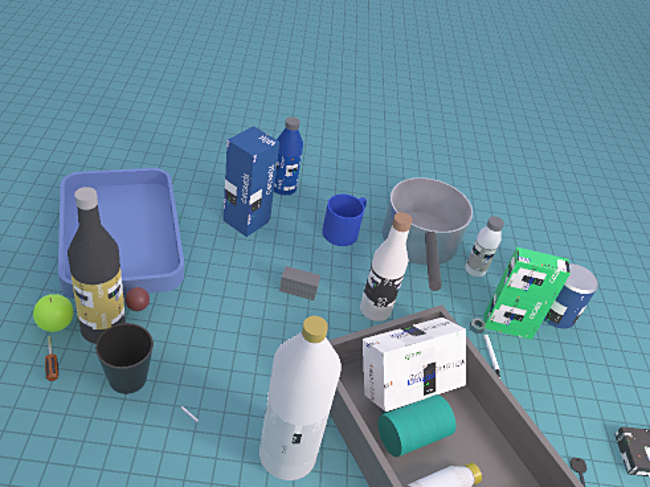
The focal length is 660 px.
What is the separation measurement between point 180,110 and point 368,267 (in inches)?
26.03

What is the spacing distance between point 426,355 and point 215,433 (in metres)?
0.351

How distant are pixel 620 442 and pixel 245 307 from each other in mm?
672

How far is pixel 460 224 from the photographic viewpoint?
1.413 metres

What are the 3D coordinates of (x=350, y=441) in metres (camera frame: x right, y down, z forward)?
(0.038, 0.305, 1.025)

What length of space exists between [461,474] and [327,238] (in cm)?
55.2

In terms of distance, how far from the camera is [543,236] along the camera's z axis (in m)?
1.483

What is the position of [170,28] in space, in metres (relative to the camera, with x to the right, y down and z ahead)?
(-0.458, -0.637, 1.928)

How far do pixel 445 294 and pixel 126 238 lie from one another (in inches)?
25.07

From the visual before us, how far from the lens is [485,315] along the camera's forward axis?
127.3 centimetres

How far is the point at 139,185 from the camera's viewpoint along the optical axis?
1402 millimetres

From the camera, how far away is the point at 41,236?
1.260 m

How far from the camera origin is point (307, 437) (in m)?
0.904

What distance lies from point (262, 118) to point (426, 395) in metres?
0.875

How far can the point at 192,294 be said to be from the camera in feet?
3.978

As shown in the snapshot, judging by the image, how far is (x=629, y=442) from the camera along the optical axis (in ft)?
3.585

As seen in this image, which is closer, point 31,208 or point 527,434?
point 527,434

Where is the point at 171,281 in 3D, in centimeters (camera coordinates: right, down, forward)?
(-28.0, 6.9, 119.5)

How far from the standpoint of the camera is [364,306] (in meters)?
1.227
